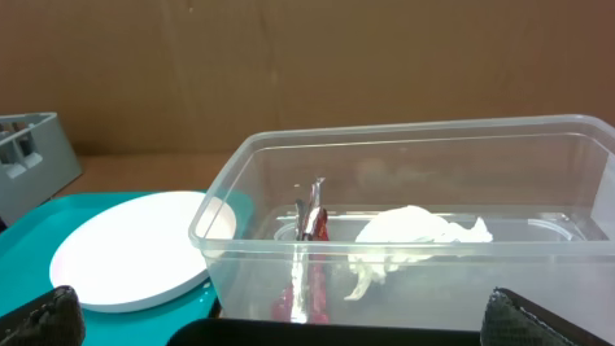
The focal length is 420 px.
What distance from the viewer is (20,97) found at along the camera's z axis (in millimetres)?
693

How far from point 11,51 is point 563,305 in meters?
0.801

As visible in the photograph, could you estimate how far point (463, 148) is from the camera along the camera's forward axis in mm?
404

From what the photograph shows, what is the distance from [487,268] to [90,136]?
672 millimetres

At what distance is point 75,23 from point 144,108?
0.161m

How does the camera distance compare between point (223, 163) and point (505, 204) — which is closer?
point (505, 204)

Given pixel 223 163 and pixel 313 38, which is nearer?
pixel 313 38

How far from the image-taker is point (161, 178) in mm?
614

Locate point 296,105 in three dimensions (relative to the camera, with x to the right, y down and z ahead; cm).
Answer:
(-1.7, -10.0, 62.2)

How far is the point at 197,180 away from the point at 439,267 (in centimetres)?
40.5

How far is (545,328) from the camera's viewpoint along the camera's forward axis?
77 millimetres

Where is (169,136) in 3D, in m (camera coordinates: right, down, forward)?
(-0.229, -0.060, 0.682)

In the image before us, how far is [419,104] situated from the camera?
23.37 inches

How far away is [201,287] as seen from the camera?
382mm

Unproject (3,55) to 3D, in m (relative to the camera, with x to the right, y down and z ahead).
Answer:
(-0.507, -0.196, 0.657)

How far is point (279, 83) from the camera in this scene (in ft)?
1.997

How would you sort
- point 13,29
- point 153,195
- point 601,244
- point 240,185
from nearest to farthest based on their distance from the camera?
1. point 601,244
2. point 240,185
3. point 153,195
4. point 13,29

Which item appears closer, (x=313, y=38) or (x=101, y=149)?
(x=313, y=38)

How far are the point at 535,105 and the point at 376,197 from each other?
284mm

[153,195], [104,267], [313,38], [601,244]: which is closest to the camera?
[601,244]

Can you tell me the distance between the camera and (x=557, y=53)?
536 millimetres

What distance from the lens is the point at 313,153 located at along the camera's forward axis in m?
0.423

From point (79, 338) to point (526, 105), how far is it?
0.601 meters
